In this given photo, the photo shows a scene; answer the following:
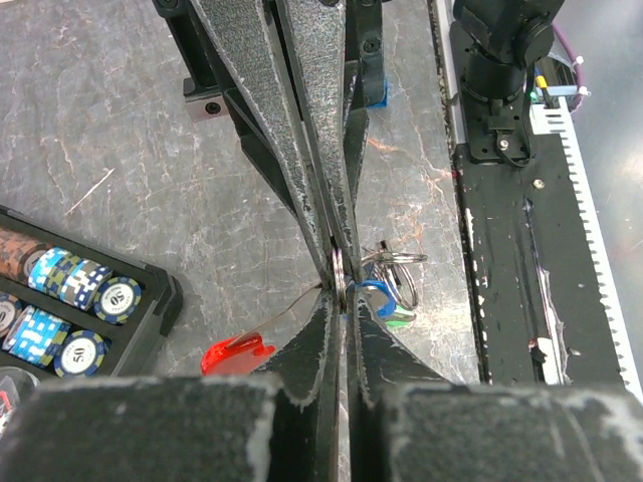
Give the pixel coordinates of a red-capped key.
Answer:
(236, 355)

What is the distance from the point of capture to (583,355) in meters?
0.364

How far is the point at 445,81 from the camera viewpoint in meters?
0.500

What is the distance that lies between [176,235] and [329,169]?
1.192ft

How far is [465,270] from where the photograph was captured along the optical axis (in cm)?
41.6

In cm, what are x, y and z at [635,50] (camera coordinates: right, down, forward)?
(36.9, -22.4, 48.4)

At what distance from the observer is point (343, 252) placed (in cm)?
12.6

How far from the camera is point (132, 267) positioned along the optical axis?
38.5 cm

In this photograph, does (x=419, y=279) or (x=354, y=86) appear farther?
(x=419, y=279)

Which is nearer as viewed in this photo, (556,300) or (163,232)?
(556,300)

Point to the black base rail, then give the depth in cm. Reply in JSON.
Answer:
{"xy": [508, 251], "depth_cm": 40.9}

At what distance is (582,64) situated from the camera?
484 millimetres

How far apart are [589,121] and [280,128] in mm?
462

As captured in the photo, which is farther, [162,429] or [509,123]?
[509,123]

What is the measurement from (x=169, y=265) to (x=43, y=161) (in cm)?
20.8

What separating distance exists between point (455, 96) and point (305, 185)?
416 millimetres

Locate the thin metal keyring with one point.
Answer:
[340,269]

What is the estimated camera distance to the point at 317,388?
69mm

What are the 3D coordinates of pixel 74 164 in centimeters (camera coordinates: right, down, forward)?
(-27.4, -8.6, 50.0)

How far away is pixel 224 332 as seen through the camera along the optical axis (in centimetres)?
40.8
